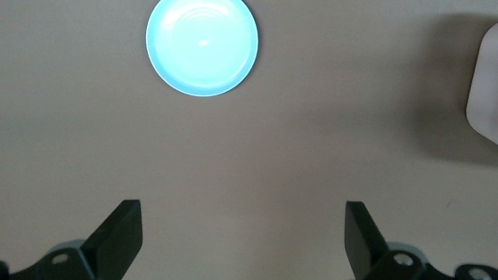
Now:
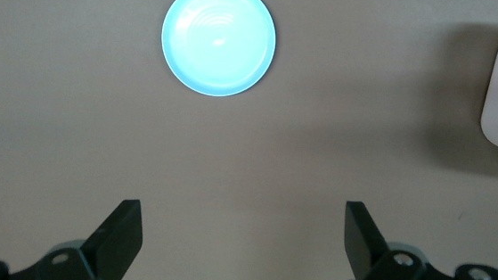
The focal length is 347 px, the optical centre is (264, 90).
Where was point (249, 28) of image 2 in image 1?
[232, 27]
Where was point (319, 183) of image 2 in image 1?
[308, 176]
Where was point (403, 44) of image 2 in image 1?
[386, 36]
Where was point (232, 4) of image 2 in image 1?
[214, 5]
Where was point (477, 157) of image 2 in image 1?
[465, 146]
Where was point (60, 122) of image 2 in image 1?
[53, 127]
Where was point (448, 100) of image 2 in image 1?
[433, 90]
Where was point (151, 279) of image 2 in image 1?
[151, 273]
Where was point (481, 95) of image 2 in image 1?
[466, 85]
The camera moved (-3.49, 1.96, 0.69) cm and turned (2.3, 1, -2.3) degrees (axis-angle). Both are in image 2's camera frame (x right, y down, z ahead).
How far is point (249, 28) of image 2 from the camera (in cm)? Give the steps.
Match in image 1: (232, 27)
Lens distortion: small
With the camera's turn undone = (232, 27) rotated by (-2.3, -1, 2.3) degrees = (228, 40)
Disparity in x = 228 − 249 = -21 px
Pixels from centre = 228 − 264 = -36 px
Depth = (focal length × move right − pixels from centre × move ahead) / disparity = (347 × (-3.49) − (-36) × 0.69) / (-21) = (-1211.03 − (-24.84)) / (-21) = -1186.19 / (-21) = 56.5 cm
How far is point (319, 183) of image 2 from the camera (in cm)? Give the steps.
Match in image 1: (308, 176)
Lens distortion: small
With the camera's turn undone = (308, 176) rotated by (-2.3, -1, 2.3) degrees = (299, 192)
Disparity in x = 299 − 319 = -20 px
Pixels from centre = 299 − 264 = 35 px
Depth = (focal length × move right − pixels from centre × move ahead) / disparity = (347 × (-3.49) − 35 × 0.69) / (-20) = (-1211.03 − 24.15) / (-20) = -1235.18 / (-20) = 61.8 cm
